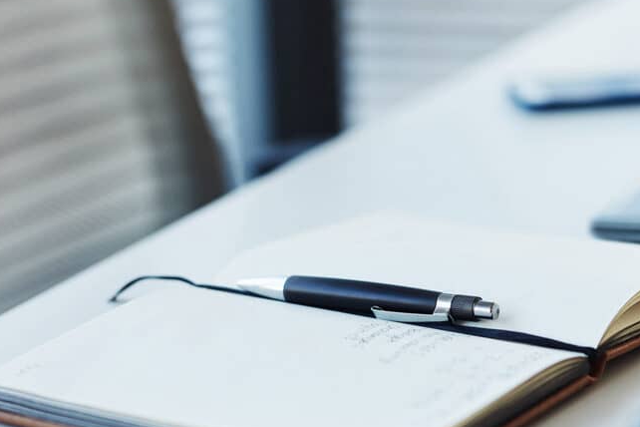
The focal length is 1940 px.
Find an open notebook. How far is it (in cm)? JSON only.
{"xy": [353, 363], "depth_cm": 71.0}
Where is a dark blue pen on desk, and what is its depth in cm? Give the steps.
Pixel: (372, 299)
Edges: (236, 284), (497, 312)
Size in the image = sqrt((497 - 236)^2 + (312 - 284)^2) = 262 px
Real size: about 10.3 cm
Depth = focal length * real size / size in the image = 1940 * 10.3 / 262 = 76.3 cm
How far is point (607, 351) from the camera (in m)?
0.733
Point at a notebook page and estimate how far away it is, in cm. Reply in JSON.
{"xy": [275, 377], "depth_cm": 70.0}
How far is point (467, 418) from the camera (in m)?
0.665
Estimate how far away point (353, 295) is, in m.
0.764
